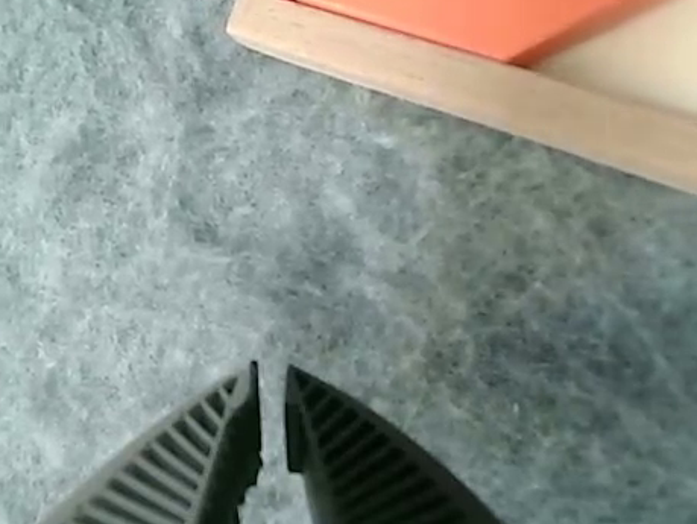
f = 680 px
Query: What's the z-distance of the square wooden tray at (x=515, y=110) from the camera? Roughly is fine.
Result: The depth is 5 inches.
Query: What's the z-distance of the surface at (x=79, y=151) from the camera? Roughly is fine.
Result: The depth is 7 inches.
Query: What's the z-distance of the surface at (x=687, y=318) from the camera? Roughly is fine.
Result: The depth is 5 inches.
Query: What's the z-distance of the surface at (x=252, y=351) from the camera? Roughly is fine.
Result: The depth is 6 inches.
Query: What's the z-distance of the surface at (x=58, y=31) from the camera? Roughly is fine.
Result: The depth is 7 inches.
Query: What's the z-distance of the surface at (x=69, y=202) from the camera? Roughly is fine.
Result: The depth is 7 inches.
